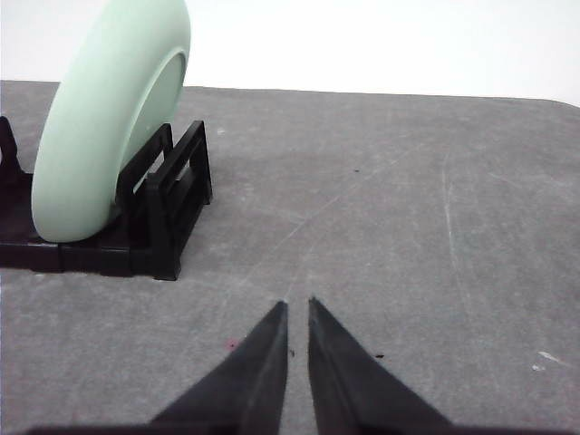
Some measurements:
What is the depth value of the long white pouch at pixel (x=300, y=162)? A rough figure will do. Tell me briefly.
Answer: I can't spot any long white pouch.
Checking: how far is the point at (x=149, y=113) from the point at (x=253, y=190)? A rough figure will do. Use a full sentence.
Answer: The vector from the point at (x=149, y=113) to the point at (x=253, y=190) has a length of 15 cm.
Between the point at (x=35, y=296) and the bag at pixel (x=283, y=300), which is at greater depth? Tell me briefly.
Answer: This photo doesn't show any bag.
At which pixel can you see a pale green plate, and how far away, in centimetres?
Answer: (x=109, y=119), 22 cm
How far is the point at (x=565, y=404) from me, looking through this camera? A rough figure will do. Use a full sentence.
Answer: The distance between the lens and the point at (x=565, y=404) is 23 cm.
